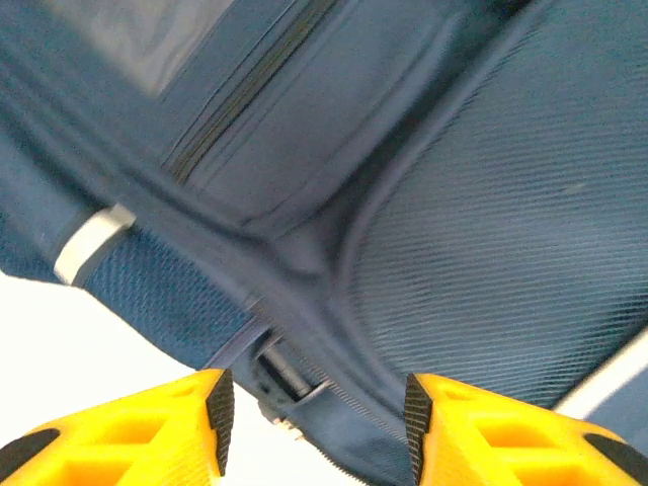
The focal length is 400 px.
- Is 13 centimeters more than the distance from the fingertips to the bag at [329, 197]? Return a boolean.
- True
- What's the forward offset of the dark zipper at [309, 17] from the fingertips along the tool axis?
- About 9.4 centimeters.
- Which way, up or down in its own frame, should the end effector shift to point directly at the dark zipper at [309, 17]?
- Up.
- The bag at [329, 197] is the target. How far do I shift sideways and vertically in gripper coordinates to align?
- Right 0.3 centimeters / up 2.4 centimeters.
